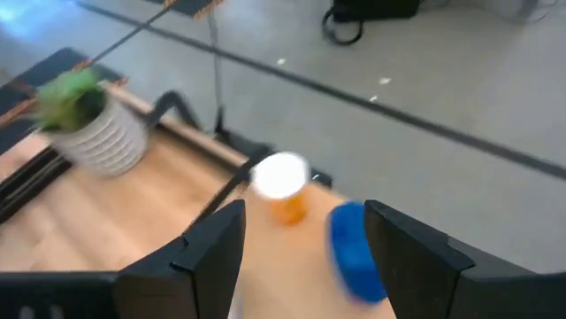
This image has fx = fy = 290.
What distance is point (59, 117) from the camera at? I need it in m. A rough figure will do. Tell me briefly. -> 0.5 m, roughly.
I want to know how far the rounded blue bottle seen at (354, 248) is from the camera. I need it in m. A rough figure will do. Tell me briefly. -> Looks like 0.2 m.
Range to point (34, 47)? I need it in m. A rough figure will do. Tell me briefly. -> The camera is 2.8 m from point (34, 47).
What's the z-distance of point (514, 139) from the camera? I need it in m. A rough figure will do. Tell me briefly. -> About 1.4 m from the camera.
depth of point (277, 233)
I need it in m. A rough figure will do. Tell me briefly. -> Looks like 0.3 m.
